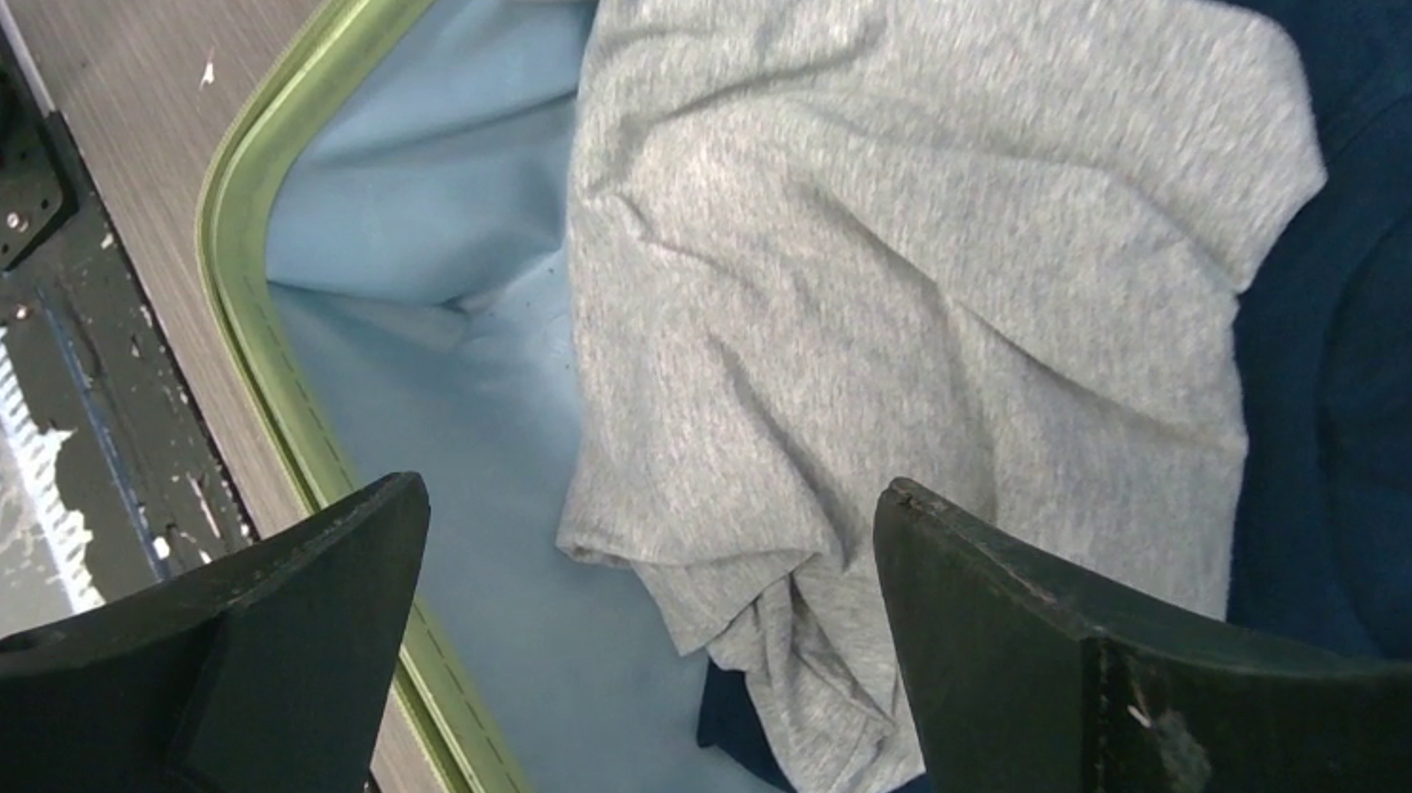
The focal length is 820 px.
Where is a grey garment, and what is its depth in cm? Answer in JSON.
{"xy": [946, 171], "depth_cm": 23.1}
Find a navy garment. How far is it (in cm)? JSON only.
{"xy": [1354, 327], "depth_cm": 21.5}
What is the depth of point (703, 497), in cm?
26.3
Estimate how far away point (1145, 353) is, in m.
0.211
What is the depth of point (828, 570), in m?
0.254
